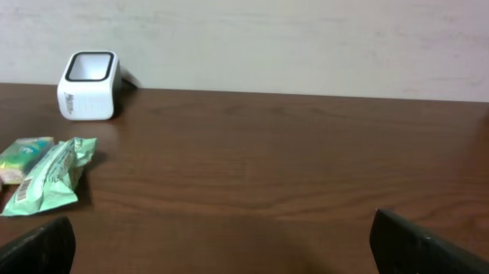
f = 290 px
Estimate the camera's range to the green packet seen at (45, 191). Approximately 11.7 in.
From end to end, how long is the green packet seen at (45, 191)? Best guess, 4.1 in.
